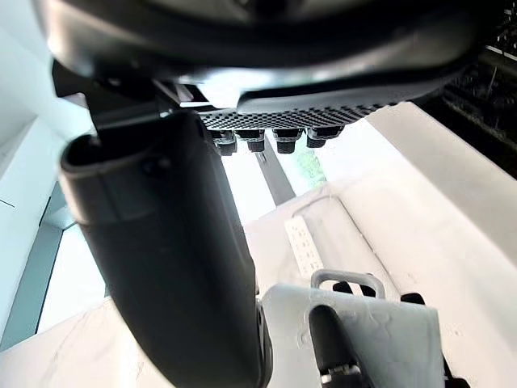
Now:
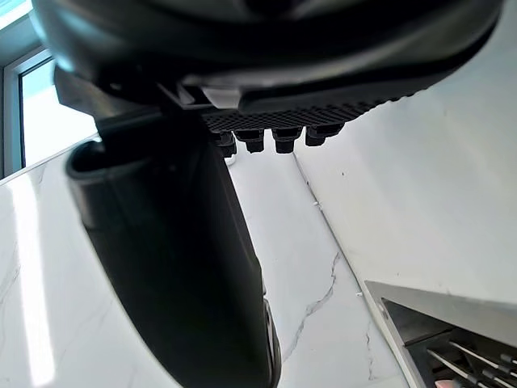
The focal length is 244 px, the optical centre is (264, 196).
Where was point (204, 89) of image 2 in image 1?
on the gripper
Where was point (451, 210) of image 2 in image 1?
out of view
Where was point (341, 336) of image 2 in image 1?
out of view
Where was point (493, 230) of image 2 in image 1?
out of view
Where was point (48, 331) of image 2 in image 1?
out of view
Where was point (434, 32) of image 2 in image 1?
on the gripper
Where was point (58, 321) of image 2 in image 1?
out of view
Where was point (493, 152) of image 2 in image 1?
out of view
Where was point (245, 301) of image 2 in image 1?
on the gripper
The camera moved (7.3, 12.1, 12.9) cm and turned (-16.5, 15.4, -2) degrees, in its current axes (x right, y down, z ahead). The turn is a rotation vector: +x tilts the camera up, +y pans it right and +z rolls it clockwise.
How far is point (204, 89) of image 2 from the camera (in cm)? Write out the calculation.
Same point in image 1: it moves with the camera, so can't triangulate
Depth ~ 5.2 cm
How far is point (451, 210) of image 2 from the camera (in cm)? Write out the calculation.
Same point in image 1: out of view, so can't triangulate
Depth ~ 12.1 cm
